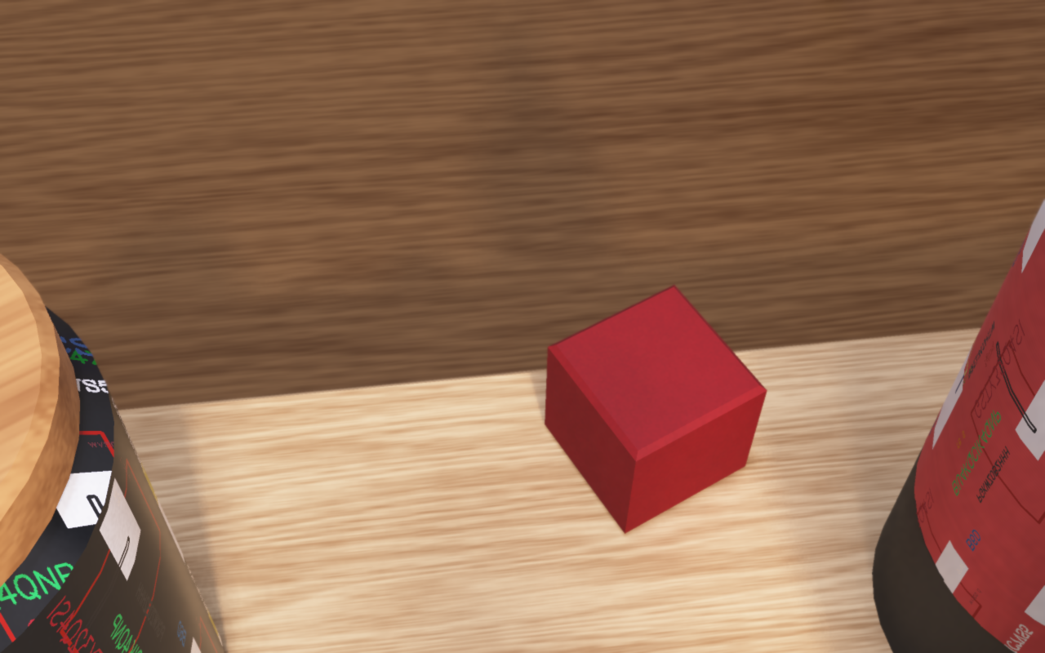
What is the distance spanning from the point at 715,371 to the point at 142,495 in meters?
0.136

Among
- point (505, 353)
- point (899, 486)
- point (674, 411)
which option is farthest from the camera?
point (505, 353)

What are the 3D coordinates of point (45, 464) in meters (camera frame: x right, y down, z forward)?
(-0.067, 0.019, 0.177)

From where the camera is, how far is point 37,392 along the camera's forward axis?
0.588 ft

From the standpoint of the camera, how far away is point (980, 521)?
9.34 inches

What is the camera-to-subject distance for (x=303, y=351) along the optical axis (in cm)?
116.3

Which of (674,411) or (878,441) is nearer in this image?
(674,411)

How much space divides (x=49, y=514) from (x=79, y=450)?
14 millimetres

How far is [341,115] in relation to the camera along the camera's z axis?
135.1cm

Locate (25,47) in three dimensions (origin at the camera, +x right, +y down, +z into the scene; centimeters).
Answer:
(-55.7, -31.2, 141.3)

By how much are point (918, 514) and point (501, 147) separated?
108.9 cm

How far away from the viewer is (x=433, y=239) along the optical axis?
124.6 cm

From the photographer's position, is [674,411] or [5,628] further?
[674,411]

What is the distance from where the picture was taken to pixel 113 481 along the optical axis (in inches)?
7.71

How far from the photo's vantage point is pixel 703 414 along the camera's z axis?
28.5cm

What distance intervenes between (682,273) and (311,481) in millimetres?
934

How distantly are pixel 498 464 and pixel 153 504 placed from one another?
113 mm

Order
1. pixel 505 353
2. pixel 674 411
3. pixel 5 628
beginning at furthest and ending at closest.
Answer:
pixel 505 353 > pixel 674 411 > pixel 5 628

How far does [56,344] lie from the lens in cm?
18.7

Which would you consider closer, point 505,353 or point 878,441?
point 878,441

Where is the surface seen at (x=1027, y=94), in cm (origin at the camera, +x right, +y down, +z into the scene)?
(55.2, -25.4, 138.0)

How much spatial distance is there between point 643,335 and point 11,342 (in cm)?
15.4

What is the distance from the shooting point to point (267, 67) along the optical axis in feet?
4.582
